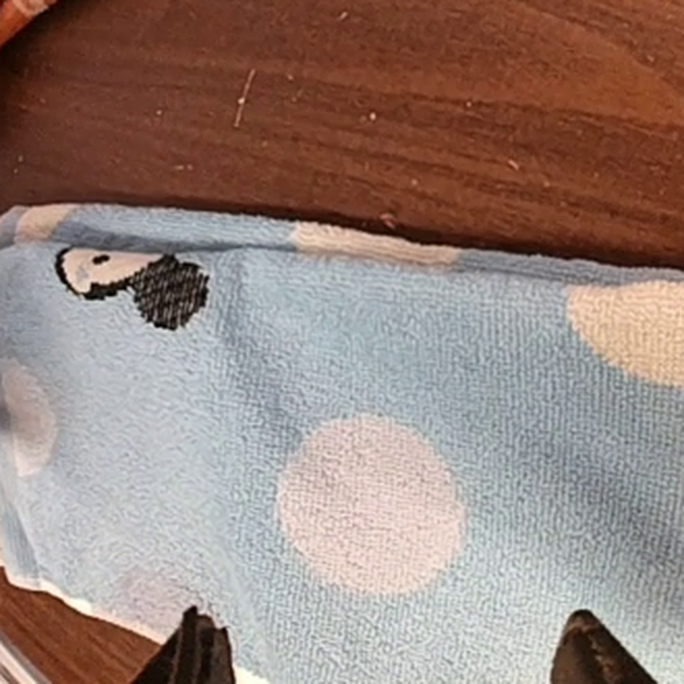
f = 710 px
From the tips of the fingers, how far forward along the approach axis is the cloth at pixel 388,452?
Depth-wise, along the approach, the cloth at pixel 388,452 lies in front of the fingers by 66 millimetres.
